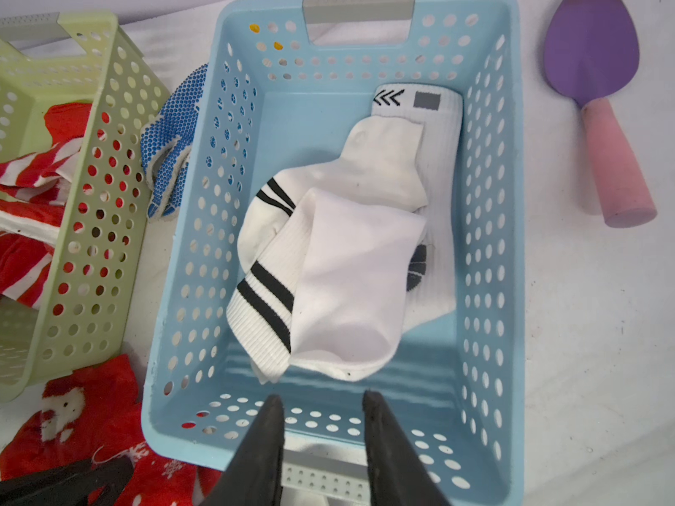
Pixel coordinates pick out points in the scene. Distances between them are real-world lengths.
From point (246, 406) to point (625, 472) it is 27.0 cm.
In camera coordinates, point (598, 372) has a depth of 22.3 cm.
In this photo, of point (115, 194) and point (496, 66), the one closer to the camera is point (496, 66).
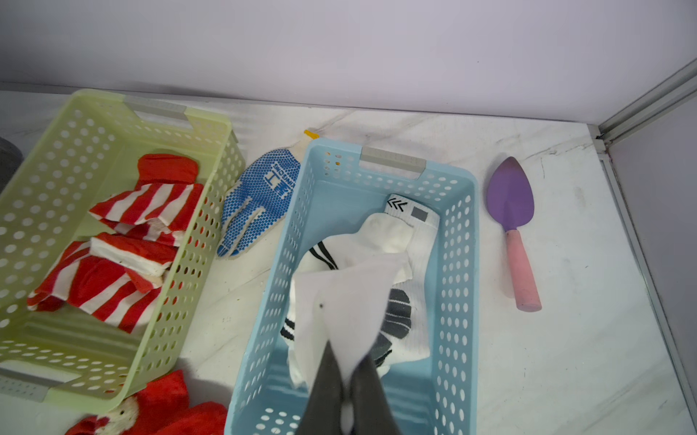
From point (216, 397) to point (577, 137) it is 65.5 cm.
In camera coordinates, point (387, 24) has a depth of 31.9 cm.
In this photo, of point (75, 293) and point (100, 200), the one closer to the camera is point (75, 293).
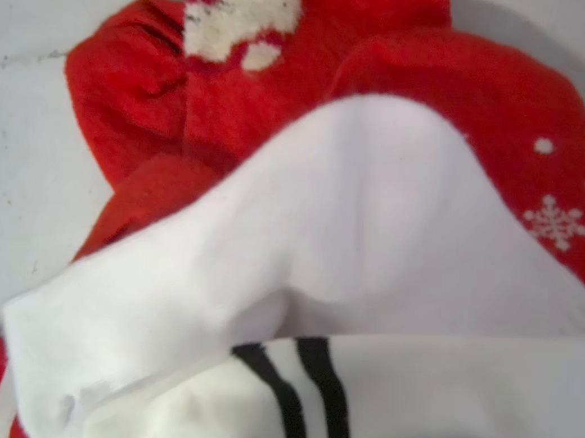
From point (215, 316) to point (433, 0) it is 11.0 cm.
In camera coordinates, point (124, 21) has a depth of 14.9 cm.
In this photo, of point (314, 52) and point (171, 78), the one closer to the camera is point (314, 52).
